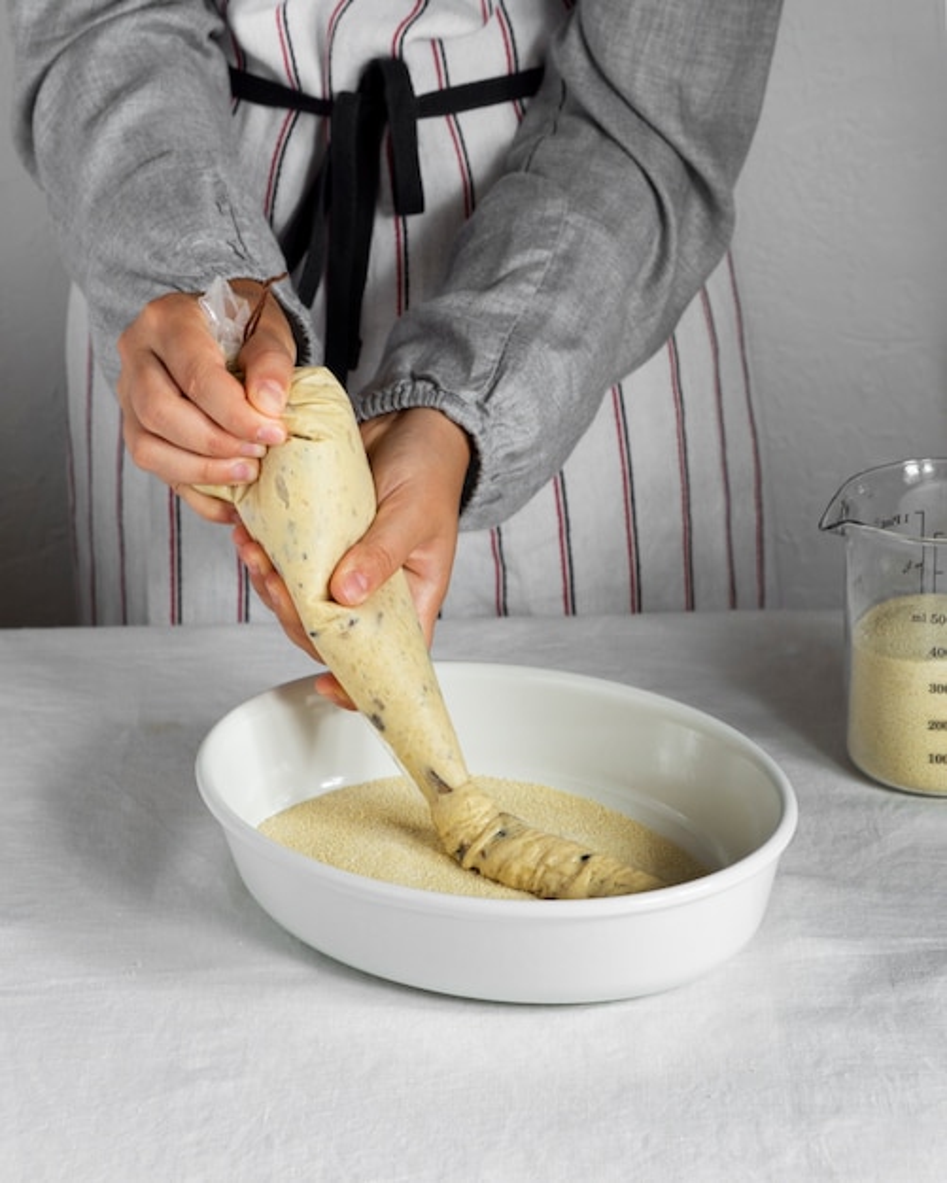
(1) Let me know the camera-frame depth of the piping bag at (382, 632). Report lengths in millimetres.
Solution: 920 millimeters
